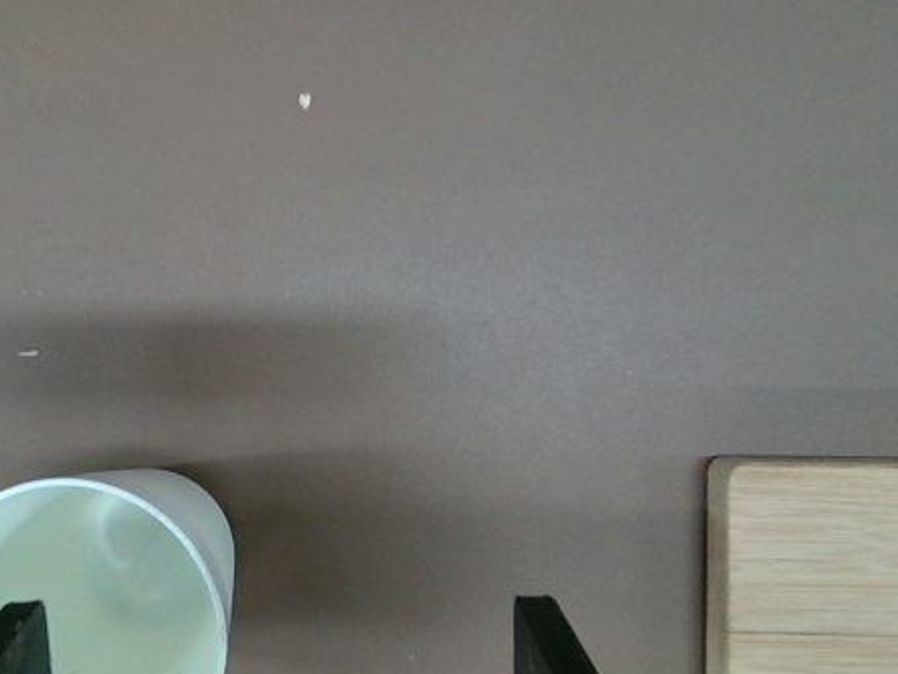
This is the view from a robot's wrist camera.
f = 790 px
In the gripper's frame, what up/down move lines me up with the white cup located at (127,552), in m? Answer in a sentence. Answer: The TCP, moving up or down in the gripper frame to center on the white cup located at (127,552), needs to go 0.030 m down.
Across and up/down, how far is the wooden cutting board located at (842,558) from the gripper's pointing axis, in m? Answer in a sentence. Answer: The sideways and vertical offset from the gripper's axis to the wooden cutting board located at (842,558) is 0.171 m right and 0.023 m down.
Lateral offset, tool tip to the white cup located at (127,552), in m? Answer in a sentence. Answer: The left/right displacement of the white cup located at (127,552) relative to the tool tip is 0.058 m left.
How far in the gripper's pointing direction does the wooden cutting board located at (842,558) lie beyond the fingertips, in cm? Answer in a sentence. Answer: The forward distance from the fingertips along the approach axis to the wooden cutting board located at (842,558) is 7.7 cm.
